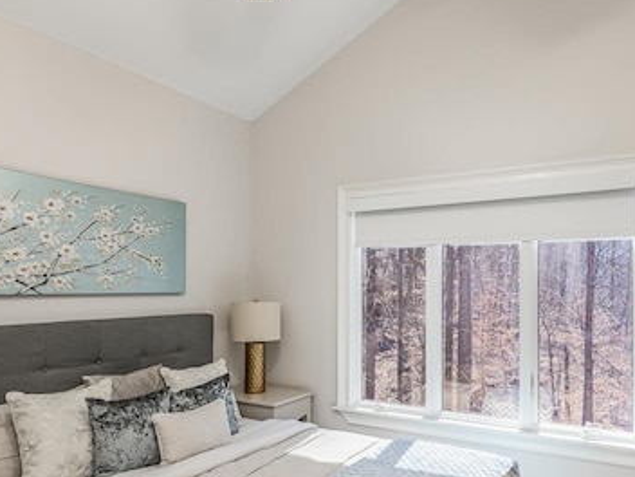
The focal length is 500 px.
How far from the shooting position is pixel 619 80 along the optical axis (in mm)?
2451

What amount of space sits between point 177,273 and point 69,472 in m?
1.39

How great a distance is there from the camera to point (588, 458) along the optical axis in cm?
237

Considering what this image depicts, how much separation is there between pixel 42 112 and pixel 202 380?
1.54 metres

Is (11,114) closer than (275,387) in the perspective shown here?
Yes

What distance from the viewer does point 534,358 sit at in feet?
8.72

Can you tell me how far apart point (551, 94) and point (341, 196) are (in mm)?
1409

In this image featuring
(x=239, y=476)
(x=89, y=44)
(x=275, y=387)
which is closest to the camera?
(x=239, y=476)

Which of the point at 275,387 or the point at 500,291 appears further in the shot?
the point at 275,387

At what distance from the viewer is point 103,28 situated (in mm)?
2834

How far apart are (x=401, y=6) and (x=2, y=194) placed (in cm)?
245

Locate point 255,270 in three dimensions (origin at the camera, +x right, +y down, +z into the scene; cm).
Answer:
(-44, 25, 378)

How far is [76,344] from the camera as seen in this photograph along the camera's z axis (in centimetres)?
263

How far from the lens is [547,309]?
8.70 ft

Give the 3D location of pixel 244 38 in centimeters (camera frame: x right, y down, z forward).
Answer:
(-41, -118, 319)

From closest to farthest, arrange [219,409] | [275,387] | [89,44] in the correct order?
[219,409], [89,44], [275,387]

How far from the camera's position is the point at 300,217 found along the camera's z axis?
3.58 m

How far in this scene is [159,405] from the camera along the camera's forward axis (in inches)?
91.1

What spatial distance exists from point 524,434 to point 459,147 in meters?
1.70

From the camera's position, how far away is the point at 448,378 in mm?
2983

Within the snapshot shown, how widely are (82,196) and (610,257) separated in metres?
2.79

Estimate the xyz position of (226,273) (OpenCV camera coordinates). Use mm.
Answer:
(-619, 263, 3612)
